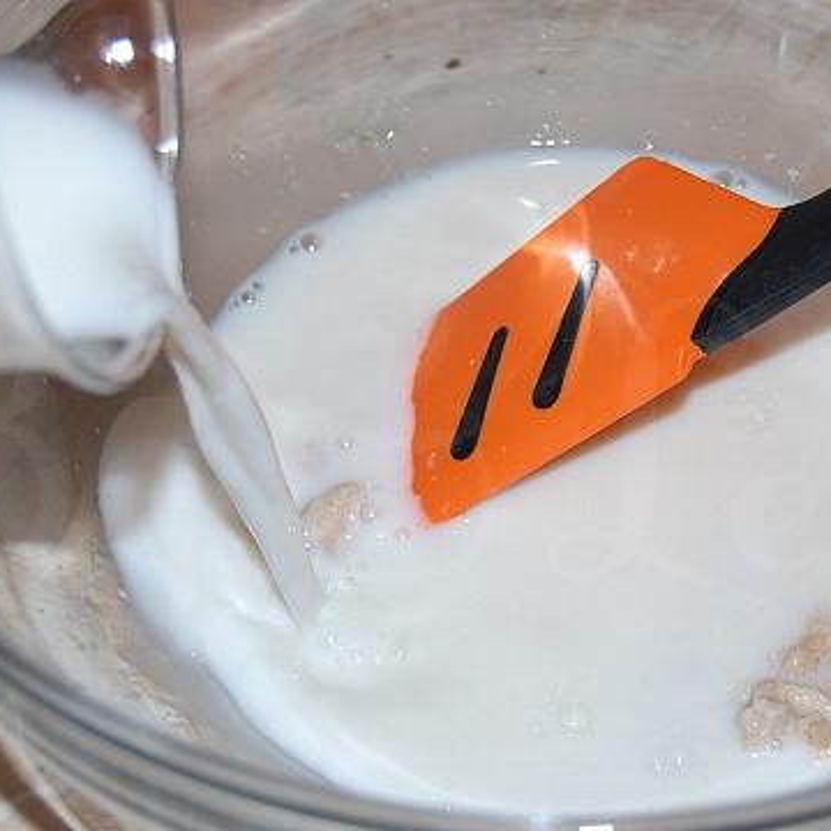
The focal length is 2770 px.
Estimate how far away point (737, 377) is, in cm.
48.4
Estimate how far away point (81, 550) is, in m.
0.446
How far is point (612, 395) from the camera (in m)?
0.467
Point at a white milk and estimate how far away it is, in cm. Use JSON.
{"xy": [580, 545], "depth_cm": 46.4}
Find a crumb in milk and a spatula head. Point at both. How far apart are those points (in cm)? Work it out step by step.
Crumb in milk: at (802, 693), depth: about 44.0 cm
Spatula head: at (573, 328), depth: about 47.7 cm
Difference in the image plane: about 7.0 cm
Depth difference = 47.7 - 44.0 = 3.7 cm
Distance = sqrt(difference in the image plane^2 + depth difference^2) = sqrt(7.0^2 + 3.7^2) = 7.9 cm
